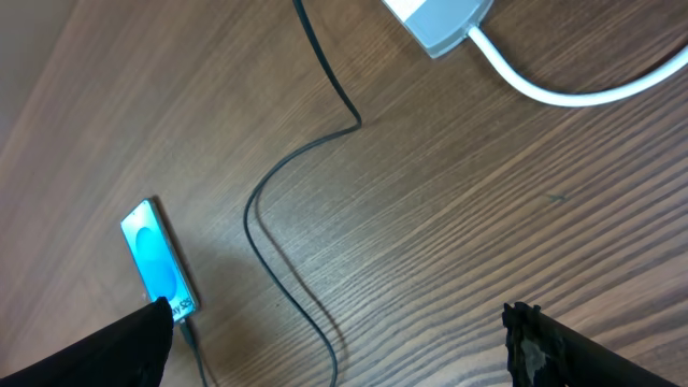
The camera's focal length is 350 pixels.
> how far left or right do the fingers have to go to be in line with the phone
left by 21.8cm
> Distance the end effector must still advance to draw even with the phone?
approximately 26.4cm
